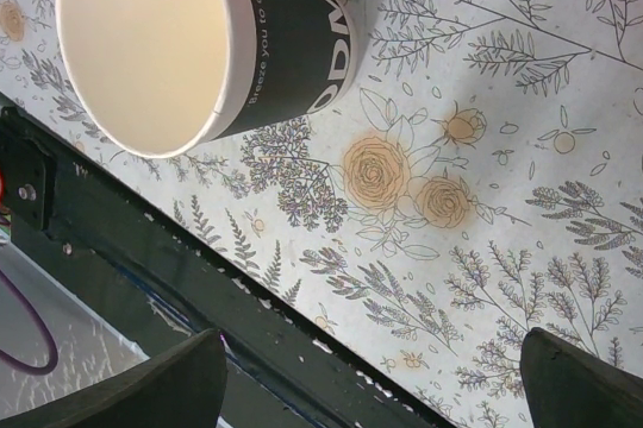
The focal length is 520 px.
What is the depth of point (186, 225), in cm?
35.9
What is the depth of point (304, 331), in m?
0.338
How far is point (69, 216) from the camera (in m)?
0.417
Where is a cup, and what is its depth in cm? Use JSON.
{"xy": [204, 60], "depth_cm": 17.7}
